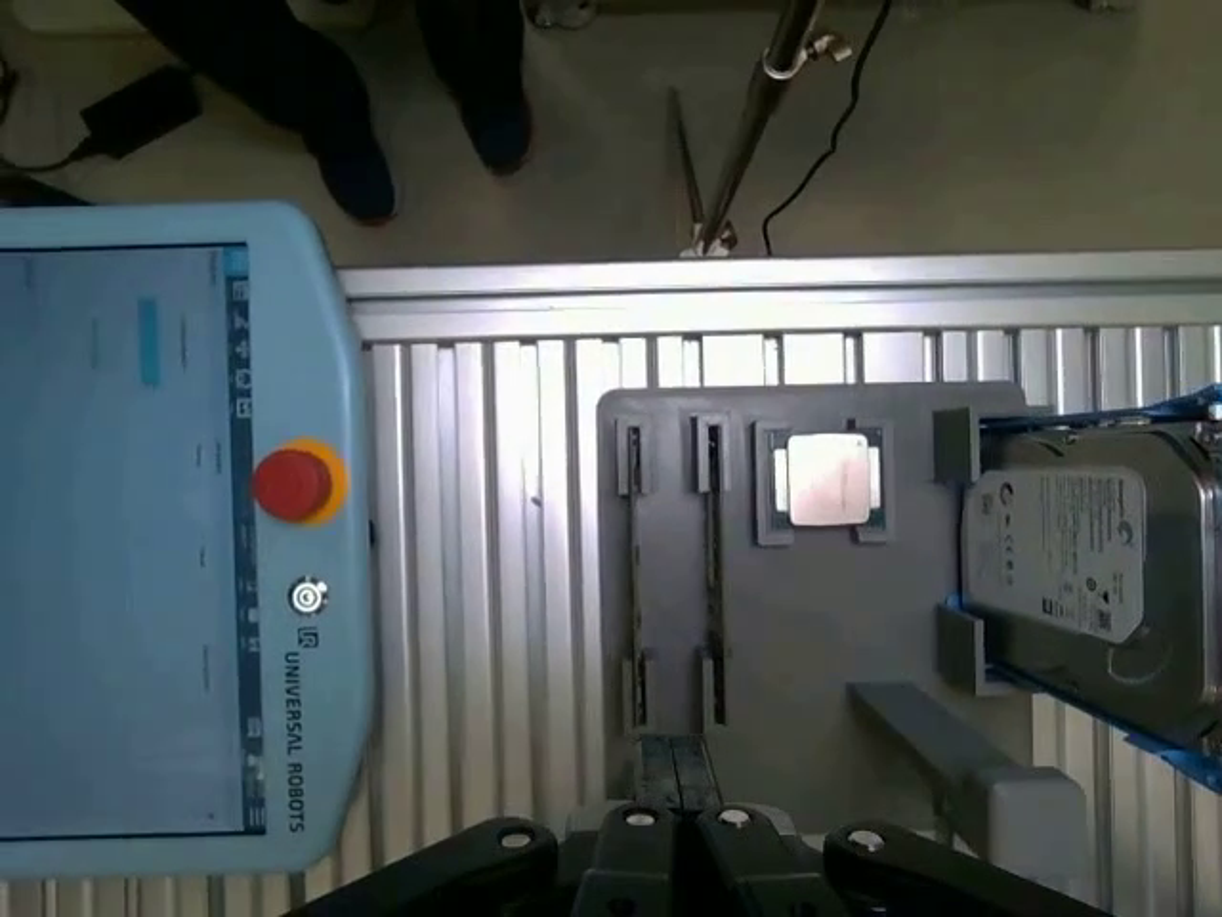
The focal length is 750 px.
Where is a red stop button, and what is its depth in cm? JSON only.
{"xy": [291, 478], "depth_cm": 30.4}
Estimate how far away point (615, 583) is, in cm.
36.4
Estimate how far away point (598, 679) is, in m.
0.367
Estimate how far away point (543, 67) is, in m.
1.206
